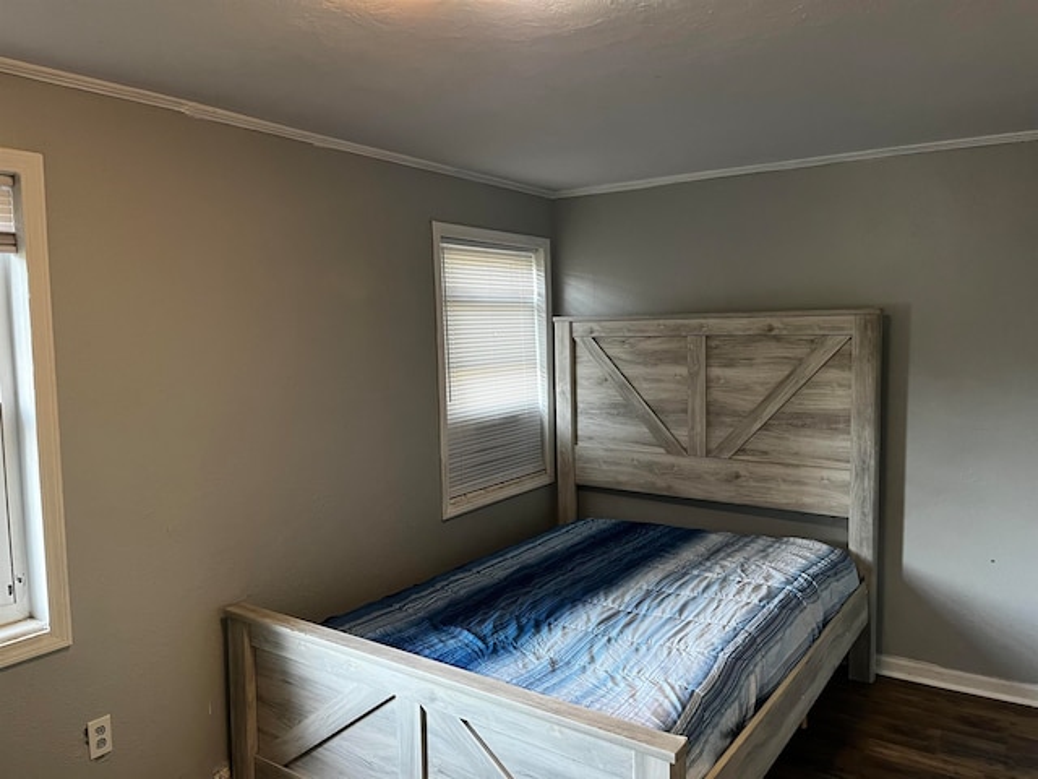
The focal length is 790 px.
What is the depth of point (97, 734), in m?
2.379
